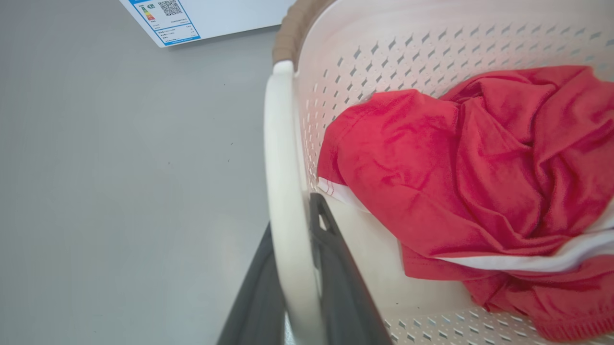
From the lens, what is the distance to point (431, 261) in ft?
0.62

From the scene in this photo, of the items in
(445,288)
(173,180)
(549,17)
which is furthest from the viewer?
(173,180)

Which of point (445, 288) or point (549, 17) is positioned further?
point (445, 288)

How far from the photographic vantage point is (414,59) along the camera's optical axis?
169 mm

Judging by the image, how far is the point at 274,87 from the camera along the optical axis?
80 millimetres

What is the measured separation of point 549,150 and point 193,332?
0.33m

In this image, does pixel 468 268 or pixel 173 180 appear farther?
pixel 173 180

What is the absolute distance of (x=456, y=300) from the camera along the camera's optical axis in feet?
0.64

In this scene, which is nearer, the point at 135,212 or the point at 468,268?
the point at 468,268

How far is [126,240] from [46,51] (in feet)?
0.93

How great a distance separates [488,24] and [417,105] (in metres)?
0.07

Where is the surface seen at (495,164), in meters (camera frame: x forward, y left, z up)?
(0.173, -0.146, 0.001)

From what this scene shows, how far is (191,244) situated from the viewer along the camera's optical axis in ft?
0.76

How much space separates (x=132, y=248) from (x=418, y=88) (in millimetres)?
316

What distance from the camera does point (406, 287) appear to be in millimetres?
203

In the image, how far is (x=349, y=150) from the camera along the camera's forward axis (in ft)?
0.71

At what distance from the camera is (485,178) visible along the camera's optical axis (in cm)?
17.5

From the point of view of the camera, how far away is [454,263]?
0.18 metres

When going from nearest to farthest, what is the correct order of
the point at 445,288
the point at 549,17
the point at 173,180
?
the point at 549,17 < the point at 445,288 < the point at 173,180

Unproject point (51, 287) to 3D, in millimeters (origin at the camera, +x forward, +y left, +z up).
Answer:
(225, 262, -126)

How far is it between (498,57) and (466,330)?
8.31 inches

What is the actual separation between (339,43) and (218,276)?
0.22 metres

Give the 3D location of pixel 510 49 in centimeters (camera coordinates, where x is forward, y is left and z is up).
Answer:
(16.7, -15.4, 8.7)
